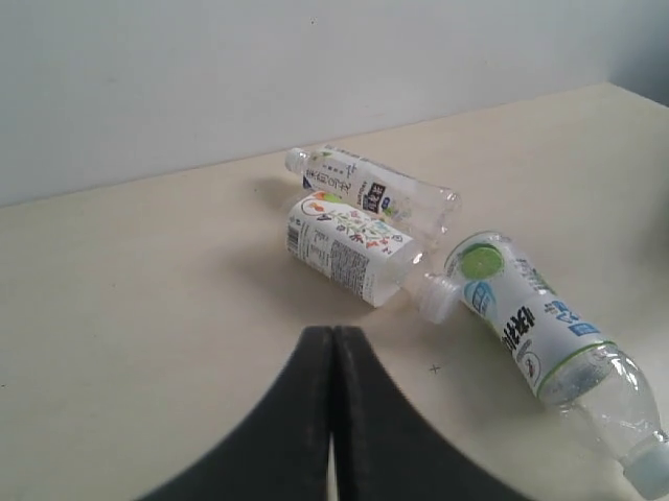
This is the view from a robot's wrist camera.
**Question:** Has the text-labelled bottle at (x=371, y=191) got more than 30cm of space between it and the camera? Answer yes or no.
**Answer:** yes

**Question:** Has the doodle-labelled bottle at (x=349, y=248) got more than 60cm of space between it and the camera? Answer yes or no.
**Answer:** no

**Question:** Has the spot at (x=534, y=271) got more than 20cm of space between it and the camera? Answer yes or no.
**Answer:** yes

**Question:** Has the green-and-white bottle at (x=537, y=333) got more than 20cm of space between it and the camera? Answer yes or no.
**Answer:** yes

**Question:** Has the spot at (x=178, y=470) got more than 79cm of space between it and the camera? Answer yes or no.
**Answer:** no

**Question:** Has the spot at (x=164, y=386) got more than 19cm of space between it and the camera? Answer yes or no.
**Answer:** yes

